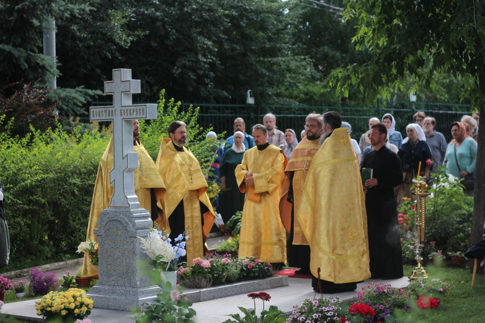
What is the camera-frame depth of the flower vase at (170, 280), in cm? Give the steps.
Edge pixels: (169, 271), (169, 290)
True size across the view ≈ 19.9 cm
Size in pixels = 290 - 271 = 19 px
Focal length ≈ 710 px
Distance = focal length · true size / size in pixels = 710 · 19.9 / 19 = 743.6 cm
